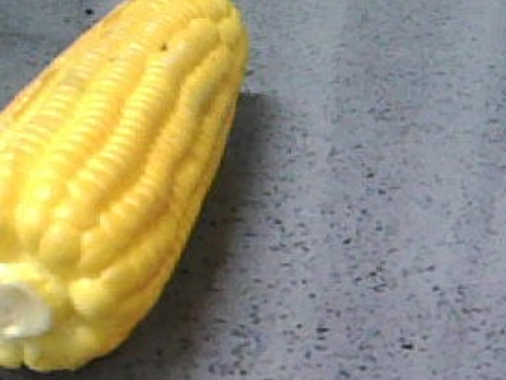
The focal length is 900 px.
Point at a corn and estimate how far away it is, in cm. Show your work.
Position in the image: (84, 171)
Endpoints: (19, 95), (180, 259)
Span in the image = sqrt((180 - 19)^2 + (259 - 95)^2) = 230 px
Physical span: about 5.0 cm
Depth = focal length * physical span / span in the image = 900 * 5.0 / 230 = 19.6 cm
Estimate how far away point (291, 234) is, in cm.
25.2
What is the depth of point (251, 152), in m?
0.288
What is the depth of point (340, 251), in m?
0.247
